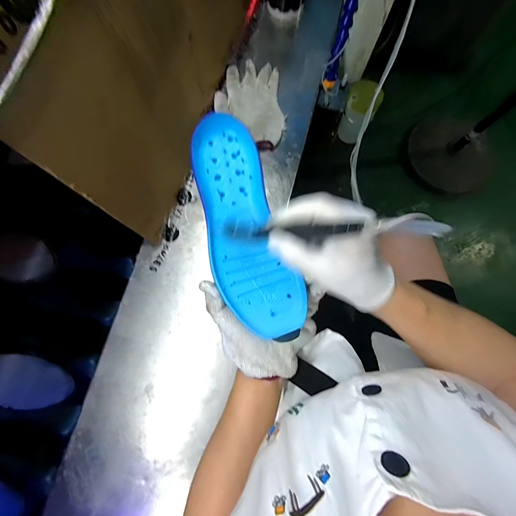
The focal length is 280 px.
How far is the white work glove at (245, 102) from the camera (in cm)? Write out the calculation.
Edges: (267, 63), (267, 144)
Actual span ≈ 16.8 cm
Span in pixels = 144 - 63 = 81 px
Depth = focal length × actual span / span in pixels = 280 × 16.8 / 81 = 58.1 cm
